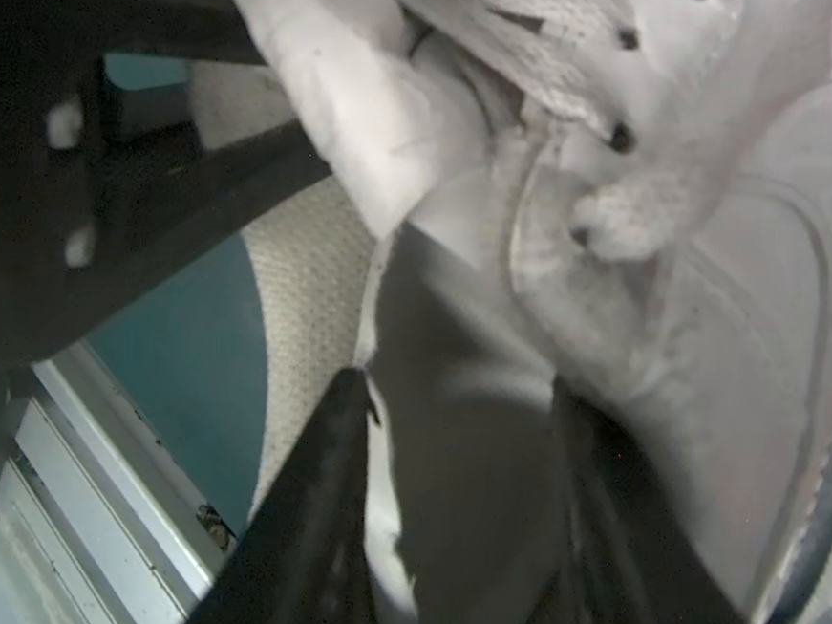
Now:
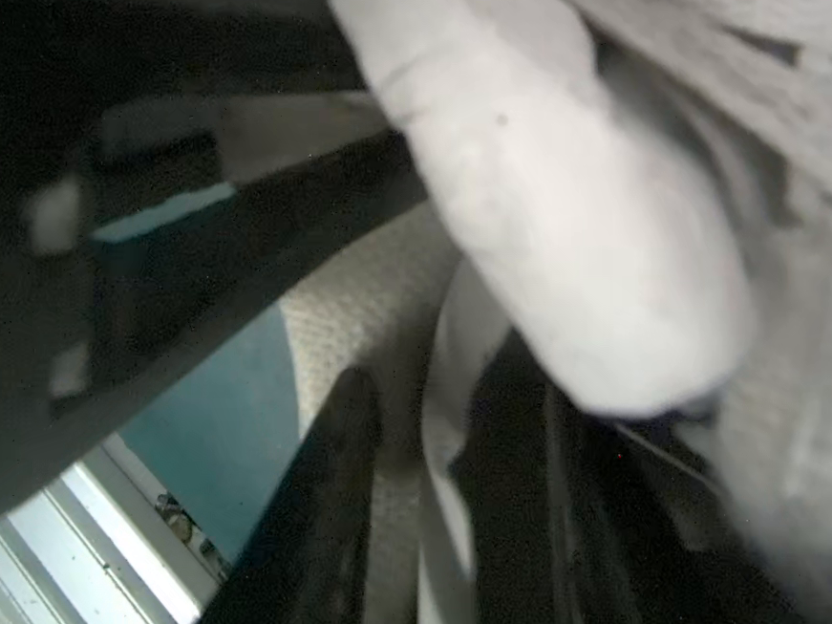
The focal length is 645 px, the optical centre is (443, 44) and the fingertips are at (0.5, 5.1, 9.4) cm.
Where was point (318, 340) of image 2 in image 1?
[276, 280]
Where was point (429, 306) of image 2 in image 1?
[362, 258]
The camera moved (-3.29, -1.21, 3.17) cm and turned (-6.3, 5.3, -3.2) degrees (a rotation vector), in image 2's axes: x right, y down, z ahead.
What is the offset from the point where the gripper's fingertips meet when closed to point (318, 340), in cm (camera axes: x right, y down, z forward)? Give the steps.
Same point in image 1: (276, 280)
Lens distortion: small
Corrected for the turn = (276, 280) rotated by (6.3, -5.3, 3.2) degrees = (206, 197)
Disparity in y = 197 - 340 = -143 px
Pixels from centre = 197 - 44 = 153 px
Depth = (focal length * move down - pixels from centre * move ahead) / disparity = (645 * (-1.21) - 153 * 3.17) / (-143) = (-780.45 - 485.01) / (-143) = -1265.46 / (-143) = 8.8 cm
Right of the camera: about -1.7 cm
Down from the camera: about 3.8 cm
Offset = (right, down, depth) - fingertips = (-1.7, 3.8, 8.8) - (0.5, 5.1, 9.4) = (-2.2, -1.3, -0.6) cm
Between the fingers? maybe
